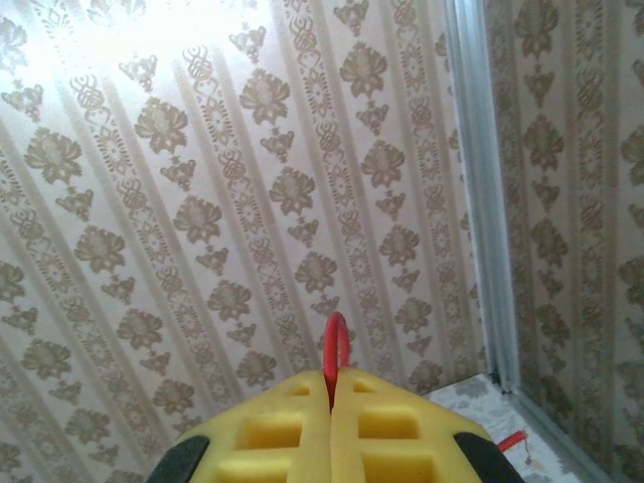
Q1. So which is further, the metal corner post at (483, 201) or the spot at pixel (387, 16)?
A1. The metal corner post at (483, 201) is more distant.

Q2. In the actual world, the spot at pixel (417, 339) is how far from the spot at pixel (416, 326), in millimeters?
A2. ~27 millimeters

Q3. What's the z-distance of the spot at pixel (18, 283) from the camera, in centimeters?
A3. Estimated at 54.0 centimeters.

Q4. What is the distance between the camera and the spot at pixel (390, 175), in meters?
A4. Estimated at 0.596 meters.

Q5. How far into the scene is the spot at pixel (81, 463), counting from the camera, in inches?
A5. Looks like 25.3 inches.

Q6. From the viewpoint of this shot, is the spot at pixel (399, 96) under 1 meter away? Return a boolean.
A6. true

